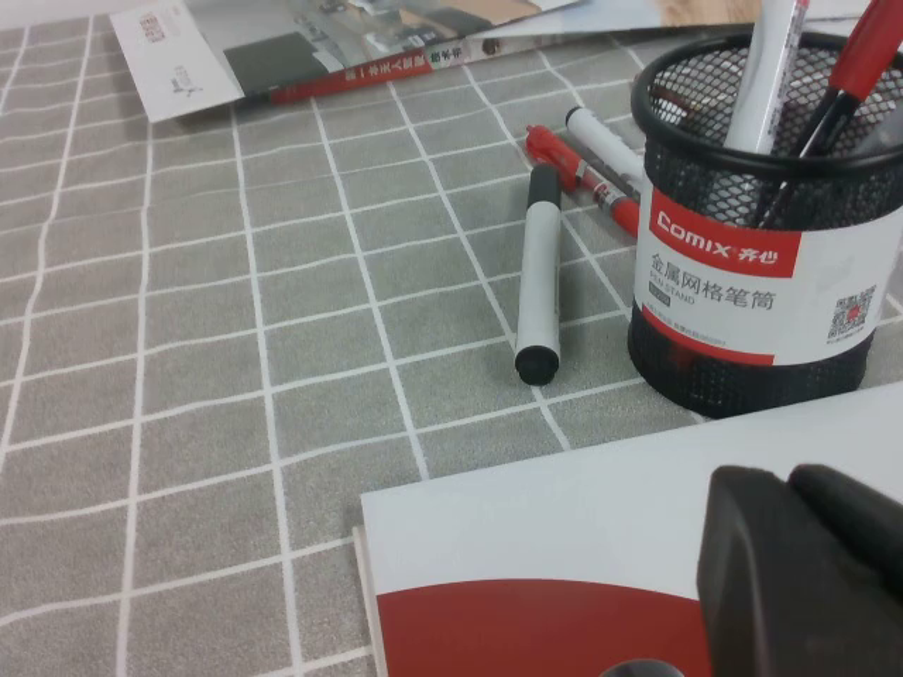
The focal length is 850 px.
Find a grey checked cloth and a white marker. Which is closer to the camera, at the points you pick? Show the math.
Grey checked cloth: pixel (258, 299), depth: about 37.1 cm
White marker: pixel (538, 349), depth: about 30.8 cm
Compare the depths: 30.8 < 37.1
Answer: white marker
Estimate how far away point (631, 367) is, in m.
0.319
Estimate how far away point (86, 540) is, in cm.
27.9
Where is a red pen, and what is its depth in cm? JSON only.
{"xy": [543, 147], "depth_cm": 43.5}
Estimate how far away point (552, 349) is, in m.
0.308
